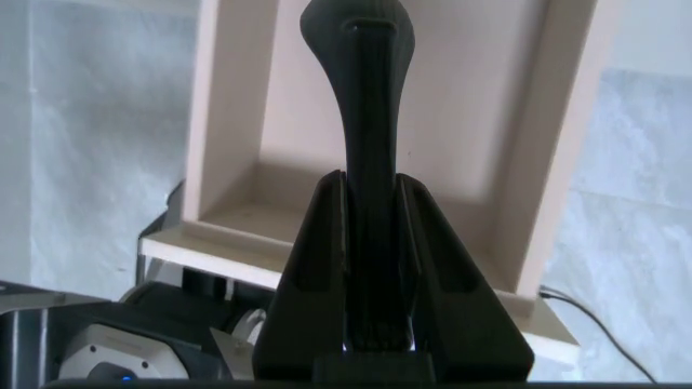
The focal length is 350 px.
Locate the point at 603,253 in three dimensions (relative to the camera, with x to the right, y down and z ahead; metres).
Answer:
(0.571, 0.125, 0.767)

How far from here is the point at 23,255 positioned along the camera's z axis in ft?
3.520

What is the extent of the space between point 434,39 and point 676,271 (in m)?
0.758

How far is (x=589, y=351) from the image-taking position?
818 mm

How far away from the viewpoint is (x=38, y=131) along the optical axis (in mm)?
1059

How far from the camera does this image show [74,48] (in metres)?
0.998

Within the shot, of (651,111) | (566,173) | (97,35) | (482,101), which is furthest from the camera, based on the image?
(97,35)

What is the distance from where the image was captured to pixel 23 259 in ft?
3.532

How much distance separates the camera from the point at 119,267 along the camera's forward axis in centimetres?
111.7

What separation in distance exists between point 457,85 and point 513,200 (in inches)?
6.32

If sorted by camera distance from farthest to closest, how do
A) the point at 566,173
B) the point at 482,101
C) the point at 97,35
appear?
1. the point at 97,35
2. the point at 482,101
3. the point at 566,173

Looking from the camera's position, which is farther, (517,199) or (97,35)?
(97,35)

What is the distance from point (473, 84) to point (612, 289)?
656 millimetres

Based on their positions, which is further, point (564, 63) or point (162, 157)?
point (162, 157)

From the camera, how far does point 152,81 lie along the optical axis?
97.9 cm

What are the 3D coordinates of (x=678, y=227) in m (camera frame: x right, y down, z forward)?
(0.697, 0.064, 0.727)

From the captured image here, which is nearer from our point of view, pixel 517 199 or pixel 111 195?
pixel 517 199

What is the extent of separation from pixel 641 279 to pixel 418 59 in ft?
2.398

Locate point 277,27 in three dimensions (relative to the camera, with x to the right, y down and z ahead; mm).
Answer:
(-89, -224, 462)

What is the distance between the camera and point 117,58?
0.984 m

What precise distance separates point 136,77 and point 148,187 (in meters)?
0.316

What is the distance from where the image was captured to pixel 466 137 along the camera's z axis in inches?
17.74

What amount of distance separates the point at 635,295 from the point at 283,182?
81.5 centimetres
